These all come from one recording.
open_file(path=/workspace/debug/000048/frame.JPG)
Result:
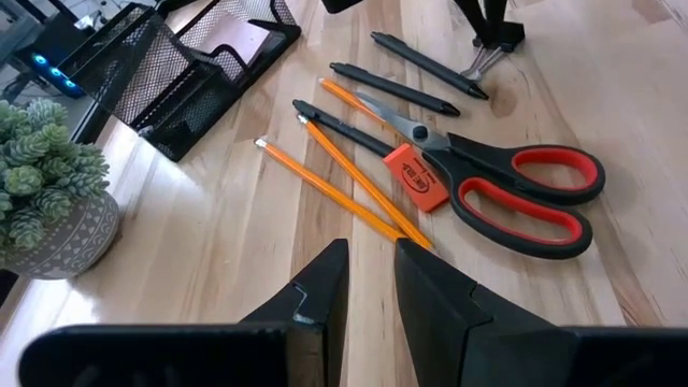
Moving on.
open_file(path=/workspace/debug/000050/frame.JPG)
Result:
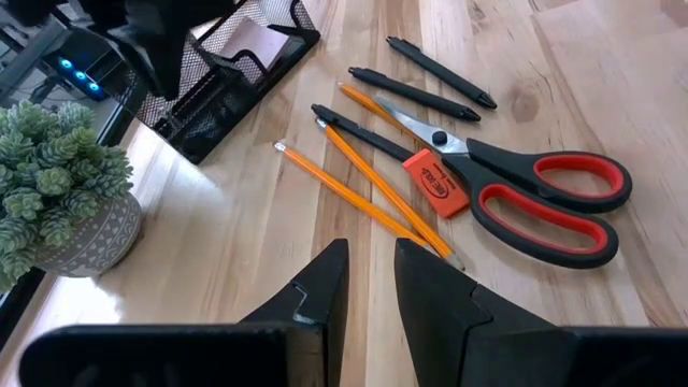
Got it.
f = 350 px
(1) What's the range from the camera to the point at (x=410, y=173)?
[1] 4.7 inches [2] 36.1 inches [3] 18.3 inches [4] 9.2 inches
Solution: [4]
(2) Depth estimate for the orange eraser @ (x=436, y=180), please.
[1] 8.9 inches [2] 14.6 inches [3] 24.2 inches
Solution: [1]
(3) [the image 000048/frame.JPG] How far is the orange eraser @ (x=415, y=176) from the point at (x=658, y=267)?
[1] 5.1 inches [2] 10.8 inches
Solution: [1]
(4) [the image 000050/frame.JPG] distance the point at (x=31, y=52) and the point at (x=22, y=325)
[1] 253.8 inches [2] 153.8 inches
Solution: [2]
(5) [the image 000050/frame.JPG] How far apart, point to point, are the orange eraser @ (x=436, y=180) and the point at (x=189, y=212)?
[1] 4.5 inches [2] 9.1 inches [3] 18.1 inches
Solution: [2]
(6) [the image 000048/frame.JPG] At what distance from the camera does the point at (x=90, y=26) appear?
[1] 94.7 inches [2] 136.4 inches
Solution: [2]
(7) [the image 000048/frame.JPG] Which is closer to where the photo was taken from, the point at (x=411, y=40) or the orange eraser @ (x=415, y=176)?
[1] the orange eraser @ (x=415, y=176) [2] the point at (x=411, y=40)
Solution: [1]
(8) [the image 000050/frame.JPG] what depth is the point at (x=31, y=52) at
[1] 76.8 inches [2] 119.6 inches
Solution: [2]
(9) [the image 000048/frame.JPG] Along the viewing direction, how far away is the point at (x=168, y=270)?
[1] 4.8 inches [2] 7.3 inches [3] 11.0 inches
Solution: [3]
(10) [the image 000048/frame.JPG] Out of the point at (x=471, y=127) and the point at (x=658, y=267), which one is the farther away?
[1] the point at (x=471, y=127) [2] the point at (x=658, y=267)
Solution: [1]
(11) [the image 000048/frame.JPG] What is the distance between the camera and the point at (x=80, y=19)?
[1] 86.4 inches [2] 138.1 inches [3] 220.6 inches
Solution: [2]
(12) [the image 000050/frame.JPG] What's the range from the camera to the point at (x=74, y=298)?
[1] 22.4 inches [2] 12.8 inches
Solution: [2]
